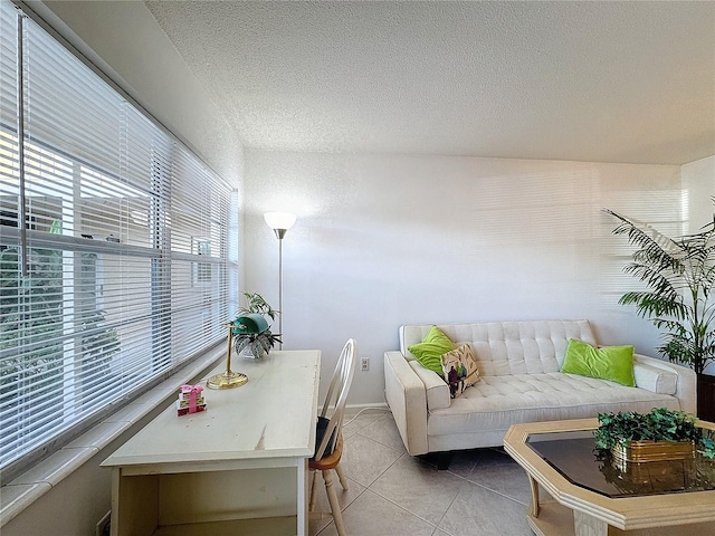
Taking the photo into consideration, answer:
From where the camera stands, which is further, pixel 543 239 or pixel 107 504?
pixel 543 239

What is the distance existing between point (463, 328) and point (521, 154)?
171 cm

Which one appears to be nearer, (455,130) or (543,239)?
(455,130)

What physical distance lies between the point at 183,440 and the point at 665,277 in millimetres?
4142

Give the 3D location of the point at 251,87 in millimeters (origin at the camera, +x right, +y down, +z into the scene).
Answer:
(-632, -1080, 1880)

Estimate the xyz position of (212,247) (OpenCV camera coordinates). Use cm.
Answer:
(-101, -14, 220)

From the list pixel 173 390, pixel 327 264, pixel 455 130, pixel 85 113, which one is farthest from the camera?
pixel 327 264

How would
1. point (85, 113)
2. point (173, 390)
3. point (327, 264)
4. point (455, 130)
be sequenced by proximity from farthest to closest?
point (327, 264)
point (455, 130)
point (173, 390)
point (85, 113)

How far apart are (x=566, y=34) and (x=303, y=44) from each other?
48.5 inches

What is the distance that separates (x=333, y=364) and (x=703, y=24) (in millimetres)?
3016

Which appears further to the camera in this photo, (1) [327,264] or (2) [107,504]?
(1) [327,264]

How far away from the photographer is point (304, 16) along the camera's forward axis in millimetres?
1354

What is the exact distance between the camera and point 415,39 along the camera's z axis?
1482 mm

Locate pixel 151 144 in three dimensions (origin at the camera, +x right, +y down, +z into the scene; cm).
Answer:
(-93, -56, 142)

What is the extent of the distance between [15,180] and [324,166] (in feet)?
7.36

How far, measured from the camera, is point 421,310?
2.93 meters

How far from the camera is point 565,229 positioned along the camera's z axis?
3.08 metres

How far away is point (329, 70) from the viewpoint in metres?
1.71

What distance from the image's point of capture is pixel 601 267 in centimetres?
311

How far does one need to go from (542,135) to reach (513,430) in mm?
2201

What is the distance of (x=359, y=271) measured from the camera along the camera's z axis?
9.46ft

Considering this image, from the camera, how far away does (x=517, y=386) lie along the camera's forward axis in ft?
7.63

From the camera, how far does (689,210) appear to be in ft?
10.3
